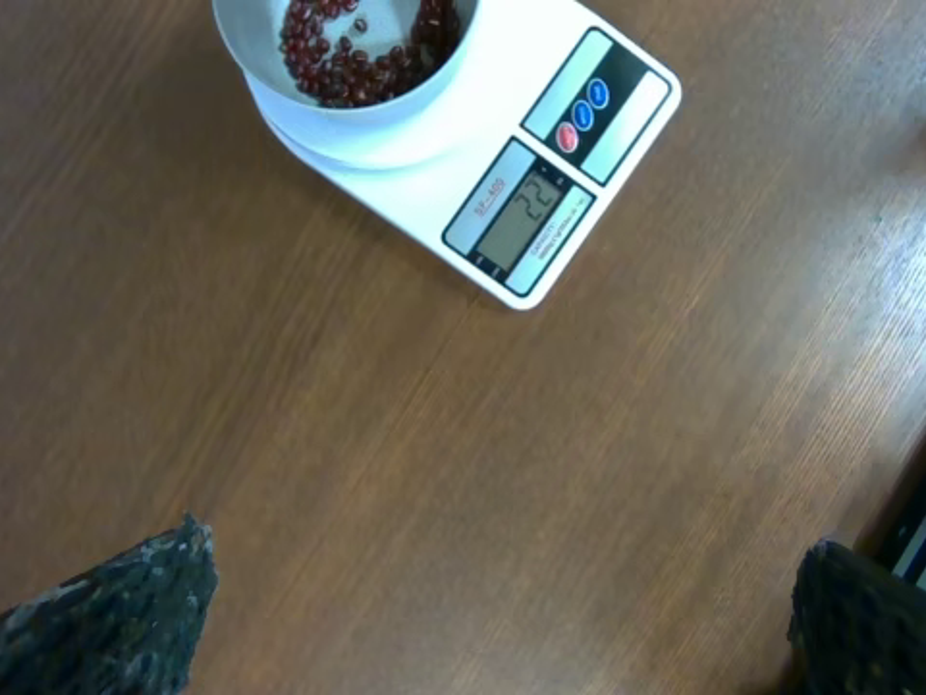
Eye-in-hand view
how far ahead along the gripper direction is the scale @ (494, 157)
271 mm.

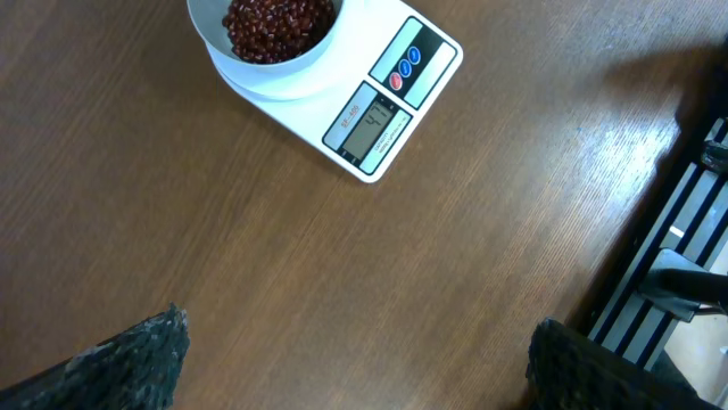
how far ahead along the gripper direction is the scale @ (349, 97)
269 mm.

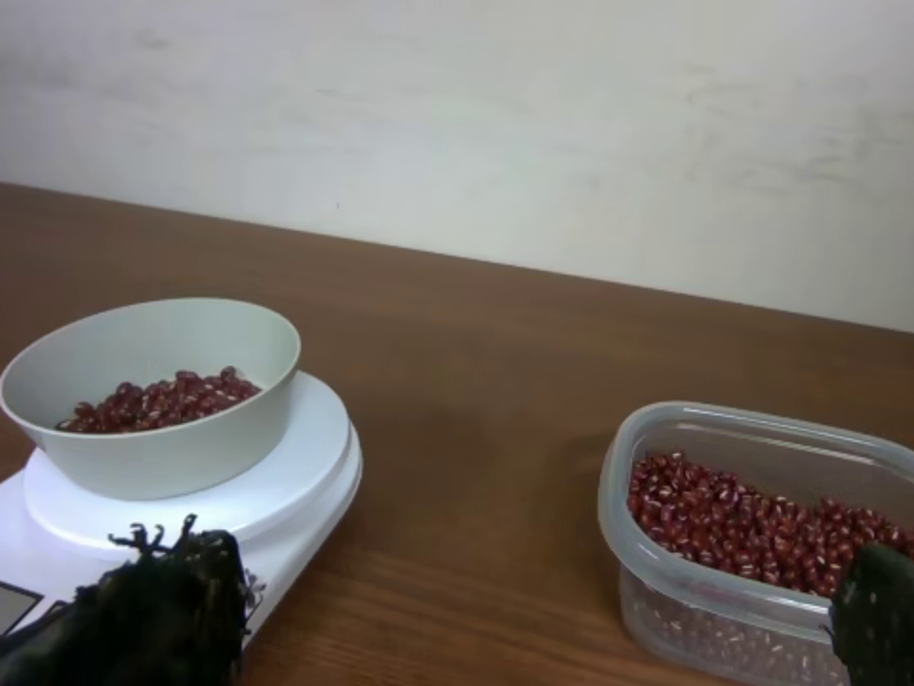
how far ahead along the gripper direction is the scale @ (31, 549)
127 mm.

